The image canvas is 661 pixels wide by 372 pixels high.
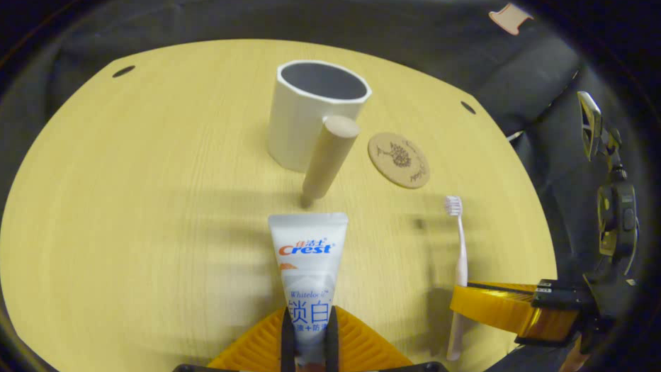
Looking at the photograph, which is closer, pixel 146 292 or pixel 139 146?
pixel 146 292

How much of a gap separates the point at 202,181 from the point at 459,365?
36.0 centimetres

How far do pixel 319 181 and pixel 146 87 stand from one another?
322mm

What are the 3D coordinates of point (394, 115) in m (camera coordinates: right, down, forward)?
(0.097, -0.123, 0.322)

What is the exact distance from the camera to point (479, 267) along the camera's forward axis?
0.226 meters

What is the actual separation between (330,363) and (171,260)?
14.5 cm

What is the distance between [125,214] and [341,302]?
211mm

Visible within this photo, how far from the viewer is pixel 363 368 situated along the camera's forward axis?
2.51 inches

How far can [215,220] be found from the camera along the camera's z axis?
0.166 m

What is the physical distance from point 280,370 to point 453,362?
0.745 feet

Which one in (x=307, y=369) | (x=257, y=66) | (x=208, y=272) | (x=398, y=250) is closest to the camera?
(x=307, y=369)

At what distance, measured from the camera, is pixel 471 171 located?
0.319 m

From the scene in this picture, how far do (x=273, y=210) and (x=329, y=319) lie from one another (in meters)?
0.113

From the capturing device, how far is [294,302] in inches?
4.08

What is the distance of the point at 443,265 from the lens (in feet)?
0.688

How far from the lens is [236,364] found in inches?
2.37

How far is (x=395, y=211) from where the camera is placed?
0.226 metres

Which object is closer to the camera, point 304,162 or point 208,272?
point 208,272

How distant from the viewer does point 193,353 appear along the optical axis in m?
0.100

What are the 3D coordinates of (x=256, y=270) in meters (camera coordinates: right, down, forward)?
(-0.056, 0.072, 0.155)

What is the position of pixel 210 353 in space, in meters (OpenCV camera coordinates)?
(-0.087, 0.138, 0.105)

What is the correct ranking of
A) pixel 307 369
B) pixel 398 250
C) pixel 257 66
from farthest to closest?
pixel 257 66, pixel 398 250, pixel 307 369

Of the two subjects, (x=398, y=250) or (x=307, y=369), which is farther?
(x=398, y=250)
